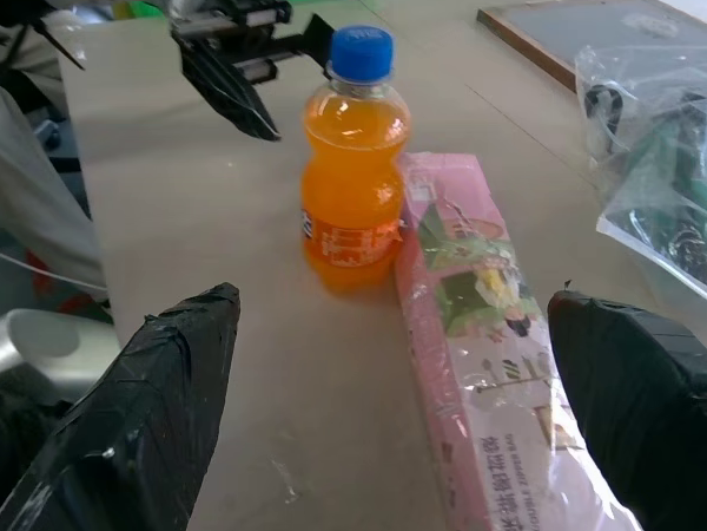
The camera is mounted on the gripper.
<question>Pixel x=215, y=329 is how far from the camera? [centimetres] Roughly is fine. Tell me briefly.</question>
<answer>Somewhere near 9 cm.</answer>
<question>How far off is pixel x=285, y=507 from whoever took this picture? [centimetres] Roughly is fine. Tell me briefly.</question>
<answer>Around 20 cm.</answer>
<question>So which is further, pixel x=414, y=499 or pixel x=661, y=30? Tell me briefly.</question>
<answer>The more distant is pixel x=661, y=30.</answer>
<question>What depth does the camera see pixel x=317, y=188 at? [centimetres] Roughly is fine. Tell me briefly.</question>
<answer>Pixel x=317, y=188 sits about 25 cm away.</answer>
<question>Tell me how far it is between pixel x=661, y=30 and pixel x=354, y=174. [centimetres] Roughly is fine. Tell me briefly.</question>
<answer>Best guess: 50 cm.</answer>
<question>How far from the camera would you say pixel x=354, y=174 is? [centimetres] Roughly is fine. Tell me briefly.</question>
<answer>Pixel x=354, y=174 sits about 23 cm away.</answer>
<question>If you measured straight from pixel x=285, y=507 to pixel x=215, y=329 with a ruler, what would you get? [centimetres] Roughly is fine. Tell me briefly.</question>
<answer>I'd say 15 cm.</answer>
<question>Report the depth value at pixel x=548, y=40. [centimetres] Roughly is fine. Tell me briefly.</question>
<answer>50 cm, roughly.</answer>
